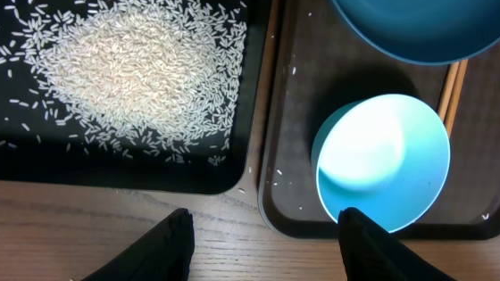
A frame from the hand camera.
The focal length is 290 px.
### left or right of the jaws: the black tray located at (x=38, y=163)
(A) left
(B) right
A

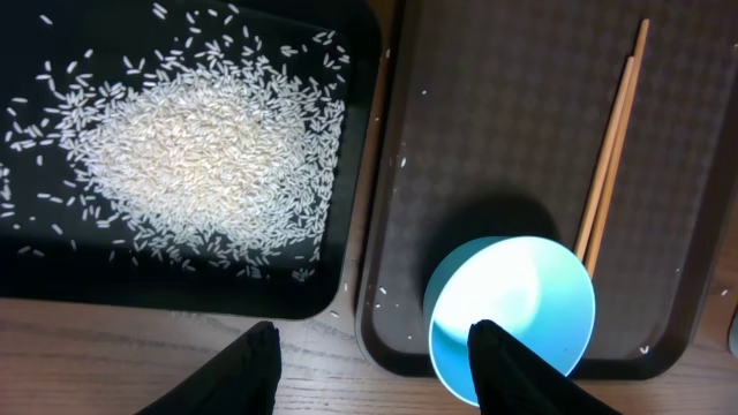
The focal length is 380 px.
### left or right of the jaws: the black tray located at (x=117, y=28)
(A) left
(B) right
A

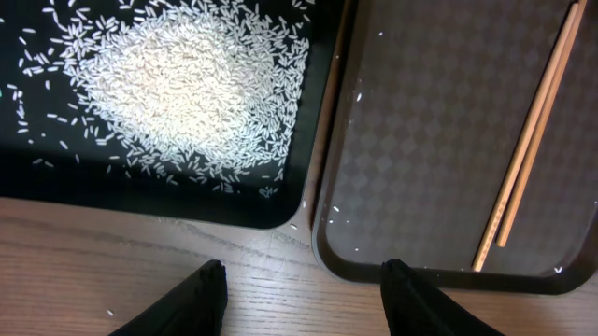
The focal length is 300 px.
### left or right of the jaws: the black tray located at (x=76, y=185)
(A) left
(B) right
A

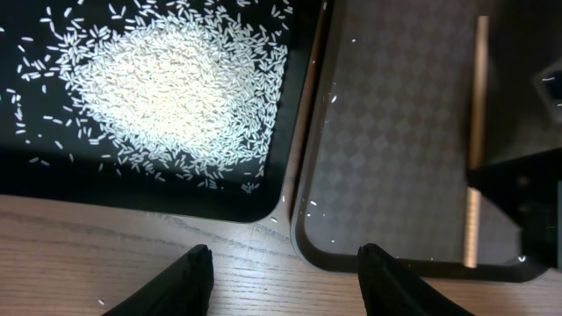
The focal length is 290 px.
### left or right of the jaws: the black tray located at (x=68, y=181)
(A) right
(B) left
B

